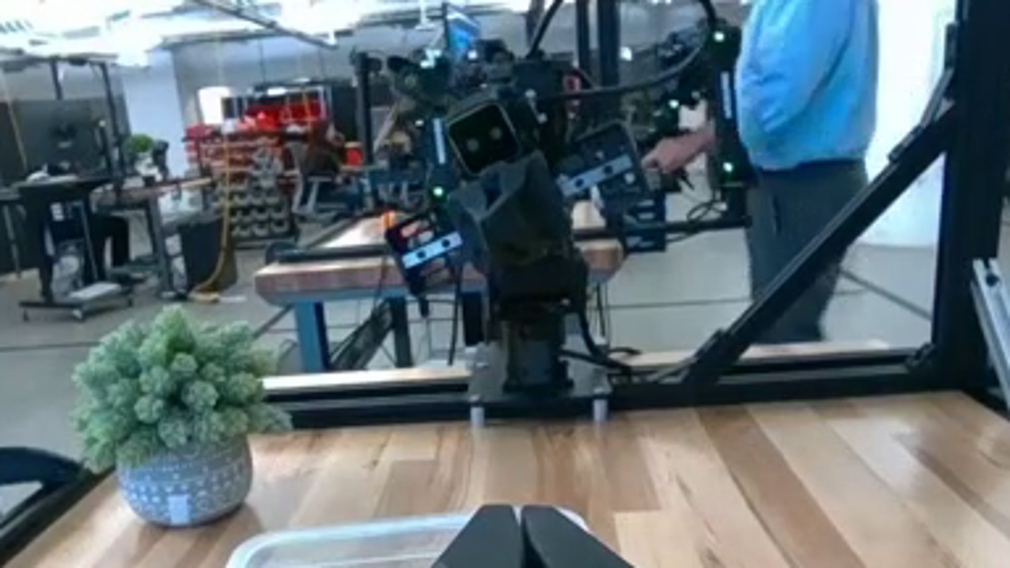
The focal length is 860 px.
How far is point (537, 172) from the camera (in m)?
0.577
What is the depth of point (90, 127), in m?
5.123
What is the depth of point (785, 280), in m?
0.748
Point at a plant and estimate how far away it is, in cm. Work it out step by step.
Pixel: (169, 377)
Edge pixels: (78, 405), (273, 359)
Span in the image = sqrt((273 - 78)^2 + (405 - 359)^2) = 200 px
True span: about 13.6 cm
Depth = focal length * true span / span in the image = 860 * 13.6 / 200 = 58.5 cm
